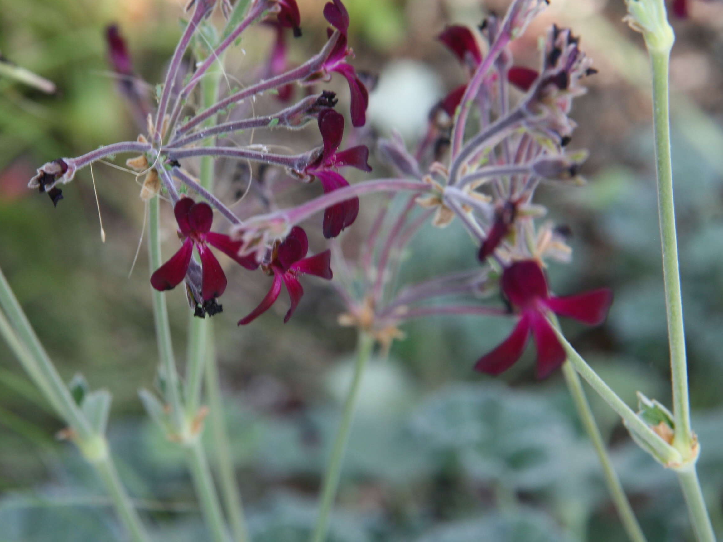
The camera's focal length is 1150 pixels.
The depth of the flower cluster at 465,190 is twenty-one centimetres.
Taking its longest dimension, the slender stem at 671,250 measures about seven centimetres.
